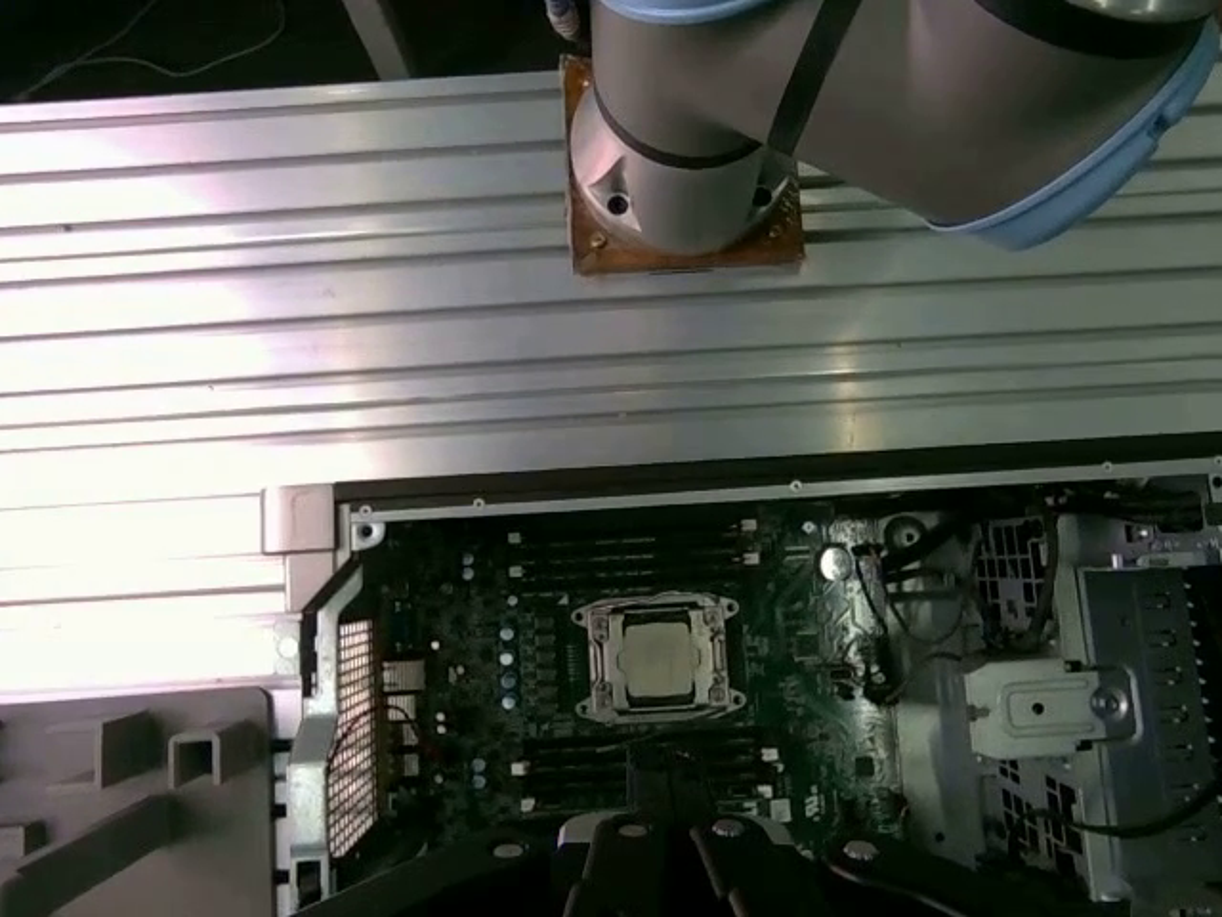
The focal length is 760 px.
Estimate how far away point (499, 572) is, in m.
0.470
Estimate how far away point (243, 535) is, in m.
0.503
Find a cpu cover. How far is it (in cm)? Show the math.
Location: (602, 660)
Edges: (588, 661), (725, 655)
Apparent size = sqrt((725 - 588)^2 + (661 - 655)^2) = 137 px
True size: about 8.4 cm
Depth = focal length * true size / apparent size = 760 * 8.4 / 137 = 46.6 cm
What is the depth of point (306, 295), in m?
0.525
